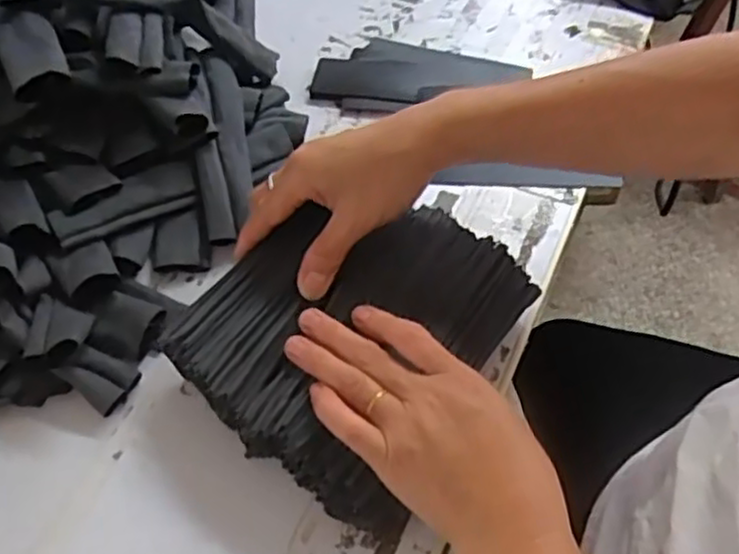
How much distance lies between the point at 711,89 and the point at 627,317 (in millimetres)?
1076

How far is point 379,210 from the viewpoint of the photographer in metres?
0.433

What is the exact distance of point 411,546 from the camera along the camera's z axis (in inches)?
16.08

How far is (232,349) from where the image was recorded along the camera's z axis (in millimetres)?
430

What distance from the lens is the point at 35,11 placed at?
1.732ft

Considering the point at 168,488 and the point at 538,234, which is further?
the point at 538,234

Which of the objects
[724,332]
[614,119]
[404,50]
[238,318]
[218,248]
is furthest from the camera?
[724,332]

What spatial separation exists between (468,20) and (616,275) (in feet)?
2.922

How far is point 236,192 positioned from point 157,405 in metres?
0.169

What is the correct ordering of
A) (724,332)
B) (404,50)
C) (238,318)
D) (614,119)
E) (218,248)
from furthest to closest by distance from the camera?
(724,332)
(404,50)
(218,248)
(238,318)
(614,119)

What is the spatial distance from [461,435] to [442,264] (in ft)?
0.415

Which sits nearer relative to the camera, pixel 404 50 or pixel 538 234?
pixel 538 234

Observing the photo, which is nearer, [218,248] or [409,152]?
[409,152]

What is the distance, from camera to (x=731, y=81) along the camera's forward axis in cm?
38.1

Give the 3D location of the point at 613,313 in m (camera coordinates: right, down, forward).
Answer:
(0.476, 0.071, 1.399)

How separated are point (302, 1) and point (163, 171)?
268 mm

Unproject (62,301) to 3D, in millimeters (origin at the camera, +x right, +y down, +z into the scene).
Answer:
(-201, 16, 474)

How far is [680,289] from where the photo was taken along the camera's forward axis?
4.651ft

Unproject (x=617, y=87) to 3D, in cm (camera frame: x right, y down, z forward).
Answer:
(14.0, -10.7, 40.5)

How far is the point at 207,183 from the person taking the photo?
0.544m

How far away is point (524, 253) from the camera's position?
1.741ft

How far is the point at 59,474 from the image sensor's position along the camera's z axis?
17.34 inches

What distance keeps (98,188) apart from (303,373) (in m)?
0.219
